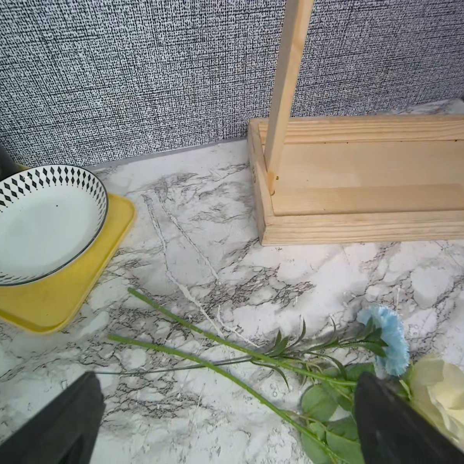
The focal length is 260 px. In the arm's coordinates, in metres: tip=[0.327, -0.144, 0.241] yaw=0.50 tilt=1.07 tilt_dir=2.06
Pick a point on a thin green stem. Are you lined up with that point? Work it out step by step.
Thin green stem: at (115, 337)
Where the gripper would land if lowered vertically: (216, 412)
Offset right in the image ~ -0.125 m
Offset up in the image ~ 0.072 m
Image right, in the arm's axes = (cos(yaw), sin(yaw)) = (cos(0.50), sin(0.50)) = (0.878, 0.479)
Image up, in the arm's axes = (-sin(yaw), cos(yaw)) = (-0.479, 0.878)
Move = offset right * image right + offset up * image up = -0.125 * (0.878, 0.479) + 0.072 * (-0.479, 0.878) = (-0.144, 0.003) m
New position = tip + move = (0.327, -0.144) + (-0.144, 0.003) = (0.183, -0.141) m
Length of the move = sqrt((-0.144)**2 + 0.003**2) = 0.144 m
Lined up (within 0.02 m)? 0.144 >= 0.02, so no
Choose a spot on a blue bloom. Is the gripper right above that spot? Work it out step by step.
Blue bloom: at (396, 363)
Where the gripper would land if lowered vertically: (216, 412)
Offset right in the image ~ 0.198 m
Offset up in the image ~ 0.042 m
Image right, in the arm's axes = (cos(yaw), sin(yaw)) = (cos(0.50), sin(0.50)) = (0.878, 0.479)
Image up, in the arm's axes = (-sin(yaw), cos(yaw)) = (-0.479, 0.878)
Move = offset right * image right + offset up * image up = 0.198 * (0.878, 0.479) + 0.042 * (-0.479, 0.878) = (0.154, 0.132) m
New position = tip + move = (0.327, -0.144) + (0.154, 0.132) = (0.481, -0.012) m
Length of the move = sqrt(0.154**2 + 0.132**2) = 0.203 m
Lined up (within 0.02 m)? 0.203 >= 0.02, so no
